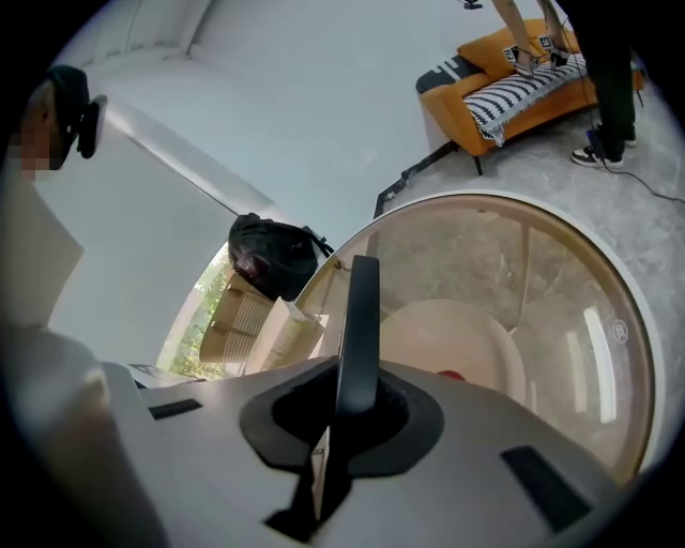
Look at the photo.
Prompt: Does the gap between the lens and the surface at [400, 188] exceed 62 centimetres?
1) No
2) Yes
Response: 2

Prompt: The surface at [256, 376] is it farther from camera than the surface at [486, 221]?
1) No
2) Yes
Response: 1

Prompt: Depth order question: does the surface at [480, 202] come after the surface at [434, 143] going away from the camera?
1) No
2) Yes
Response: 1

